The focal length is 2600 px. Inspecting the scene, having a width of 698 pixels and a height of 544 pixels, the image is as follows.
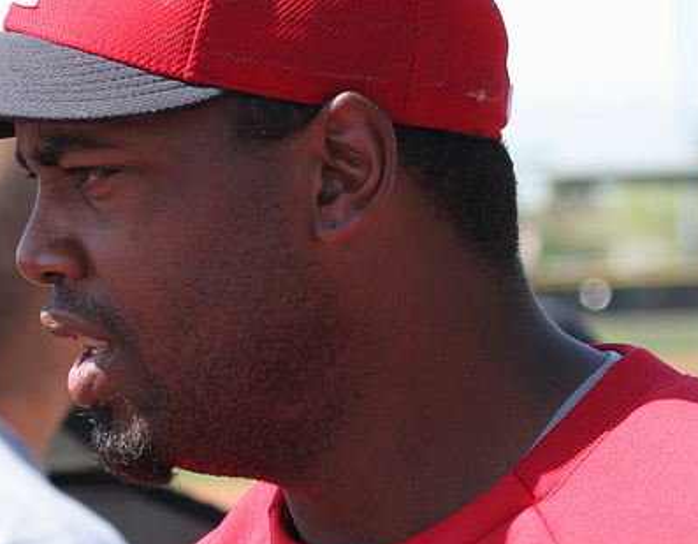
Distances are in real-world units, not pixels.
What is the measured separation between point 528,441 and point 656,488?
0.37m

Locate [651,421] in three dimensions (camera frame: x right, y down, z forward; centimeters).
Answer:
(35, 17, 303)

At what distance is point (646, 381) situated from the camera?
3.18 m

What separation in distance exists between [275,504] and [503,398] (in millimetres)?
491

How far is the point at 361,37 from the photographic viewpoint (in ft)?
10.3

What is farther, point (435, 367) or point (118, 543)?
point (118, 543)

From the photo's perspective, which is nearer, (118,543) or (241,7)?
(241,7)

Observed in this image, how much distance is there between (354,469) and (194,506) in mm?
3083

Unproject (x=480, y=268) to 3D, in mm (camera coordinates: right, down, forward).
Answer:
(172, -5, 3382)

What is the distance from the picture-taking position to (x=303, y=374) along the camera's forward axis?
324cm

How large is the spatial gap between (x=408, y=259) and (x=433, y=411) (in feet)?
0.64

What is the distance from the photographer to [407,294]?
329 centimetres

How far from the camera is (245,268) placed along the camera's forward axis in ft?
10.5

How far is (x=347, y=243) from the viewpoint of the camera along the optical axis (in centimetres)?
323

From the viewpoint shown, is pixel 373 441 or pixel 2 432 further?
pixel 2 432

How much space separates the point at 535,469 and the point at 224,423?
1.42 ft

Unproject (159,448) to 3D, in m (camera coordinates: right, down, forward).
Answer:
(-0.24, 0.22, 3.28)

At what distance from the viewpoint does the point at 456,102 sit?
328 cm

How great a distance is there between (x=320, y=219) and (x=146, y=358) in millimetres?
285

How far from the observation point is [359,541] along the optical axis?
3308 mm

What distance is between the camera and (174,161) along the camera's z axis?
125 inches
